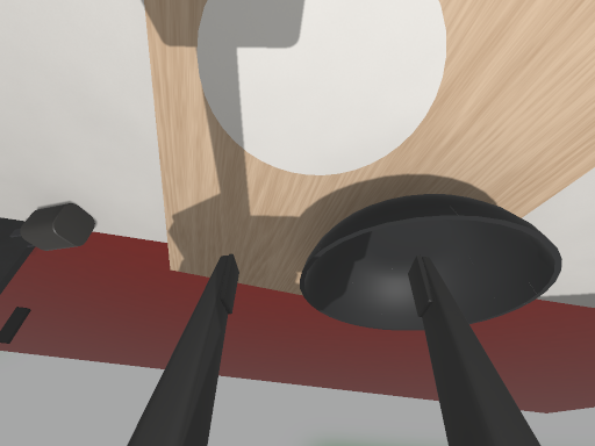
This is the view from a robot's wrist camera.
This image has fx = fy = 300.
measured depth of the coaster at [321, 77] (cm) = 12.7
farther from viewpoint the bowl at [458, 250] vs pixel [381, 189] = bowl at [458, 250]
distance between the bowl at [458, 250] and the coaster at [321, 77] (cm) = 15.9
pixel [183, 182] to the plug at [57, 228] dist (cm) = 9.3
estimated depth of the plug at [57, 228] (cm) = 20.0
pixel [474, 138] camera depth (cm) = 14.9
